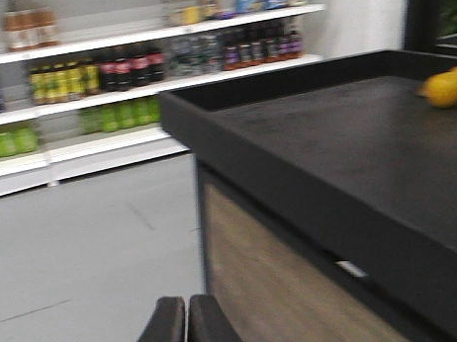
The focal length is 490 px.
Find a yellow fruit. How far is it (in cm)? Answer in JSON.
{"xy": [445, 89], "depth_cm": 107.9}
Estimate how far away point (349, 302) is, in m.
0.778
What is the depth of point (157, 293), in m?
1.763
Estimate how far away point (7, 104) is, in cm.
294.3
